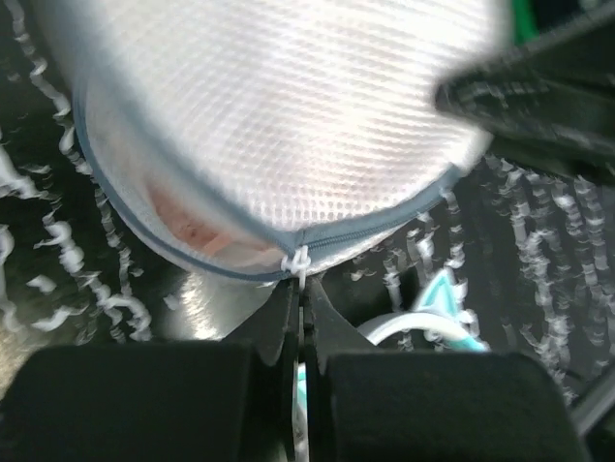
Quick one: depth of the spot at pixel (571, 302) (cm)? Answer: Close to 46.2 centimeters.
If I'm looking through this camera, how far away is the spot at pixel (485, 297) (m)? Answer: 0.383 meters, roughly.
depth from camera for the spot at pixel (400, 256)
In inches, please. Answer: Approximately 13.0 inches.
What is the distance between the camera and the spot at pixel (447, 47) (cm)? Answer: Around 14.8 centimeters.
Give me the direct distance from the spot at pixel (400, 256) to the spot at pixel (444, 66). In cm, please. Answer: About 20.3 centimeters, straight-line.
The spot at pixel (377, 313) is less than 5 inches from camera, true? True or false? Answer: false
